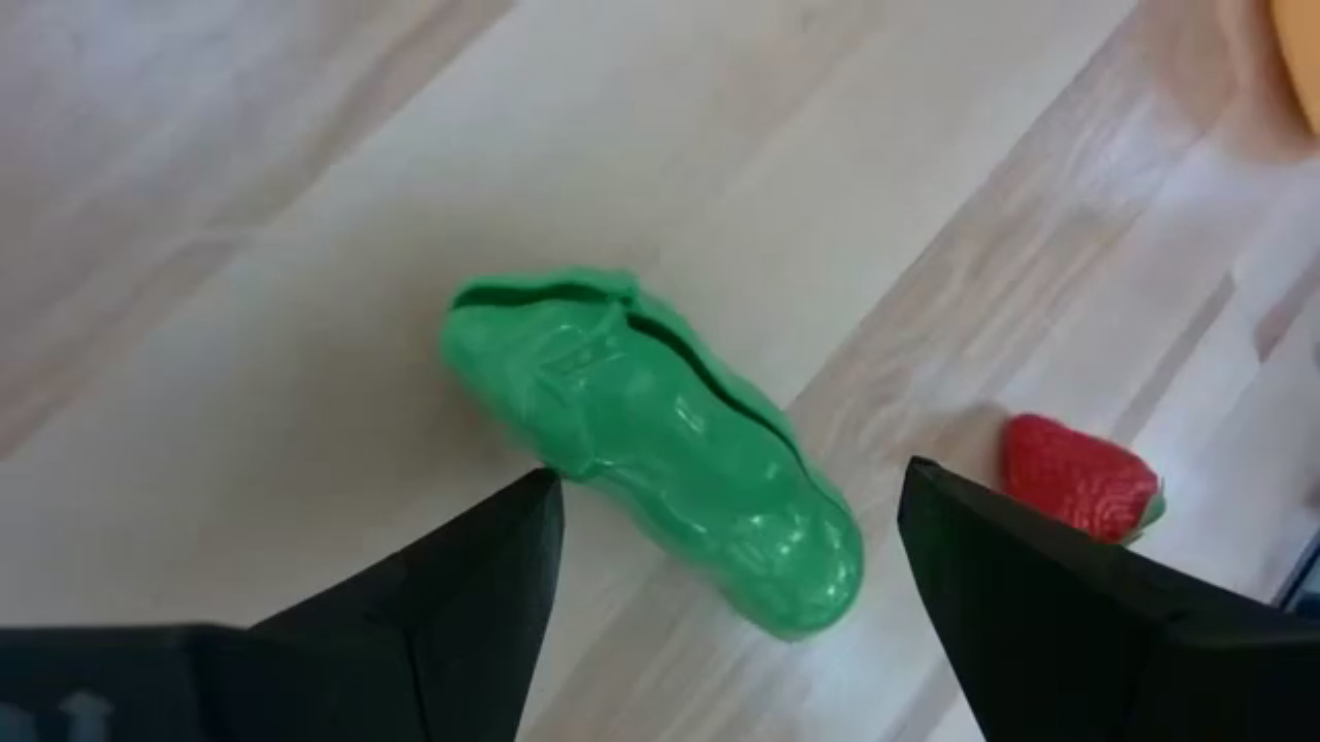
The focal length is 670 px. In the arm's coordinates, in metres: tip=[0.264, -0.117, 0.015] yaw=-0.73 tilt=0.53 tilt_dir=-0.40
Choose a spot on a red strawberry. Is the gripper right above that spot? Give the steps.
Red strawberry: pixel (1079, 475)
Spot straight below the gripper: (728, 495)
Offset right in the image ≈ 0.095 m
Offset up in the image ≈ -0.012 m (measured parallel to the ground, though from here the point appears above the landing spot)
Image right, in the arm's axes = (cos(yaw), sin(yaw)) = (cos(-0.73), sin(-0.73)) = (0.745, -0.667)
Image up, in the arm's axes = (-sin(yaw), cos(yaw)) = (0.667, 0.745)
Move = offset right × image right + offset up × image up = 0.095 × (0.745, -0.667) + (-0.012) × (0.667, 0.745) = (0.063, -0.072) m
New position = tip + move = (0.264, -0.117) + (0.063, -0.072) = (0.327, -0.189) m
Distance to move = √(0.063² + (-0.072)²) = 0.096 m
Lined up (within 0.02 m)? 0.096 ≥ 0.02, so no
